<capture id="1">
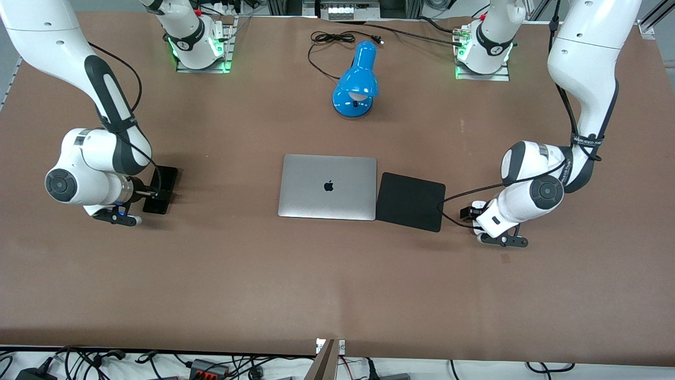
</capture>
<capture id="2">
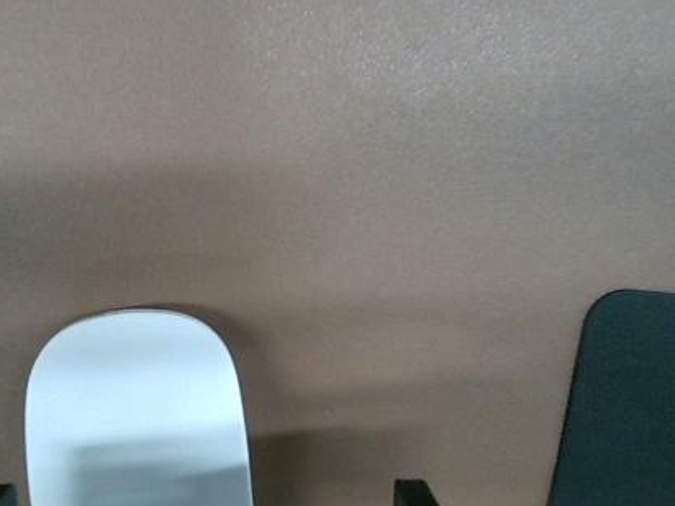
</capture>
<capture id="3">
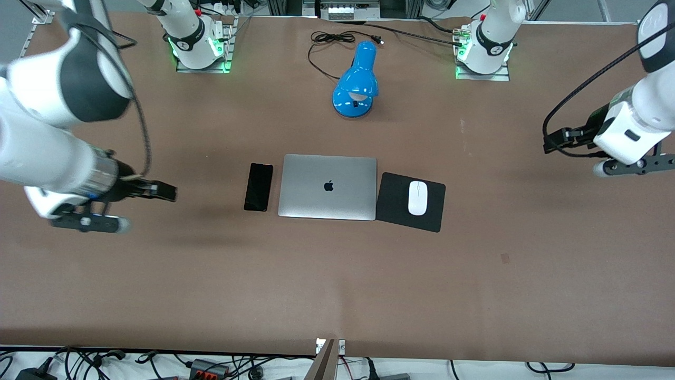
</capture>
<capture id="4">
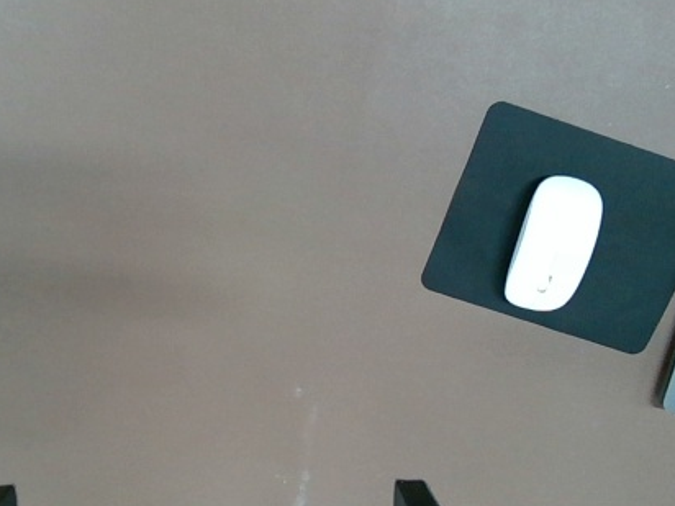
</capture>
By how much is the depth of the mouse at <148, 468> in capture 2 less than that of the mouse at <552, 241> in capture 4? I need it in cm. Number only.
33.1
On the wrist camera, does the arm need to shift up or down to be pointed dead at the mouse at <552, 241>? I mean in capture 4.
up
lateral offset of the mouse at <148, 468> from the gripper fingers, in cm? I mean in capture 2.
left 1.6
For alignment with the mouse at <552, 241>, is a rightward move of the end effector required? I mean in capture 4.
yes
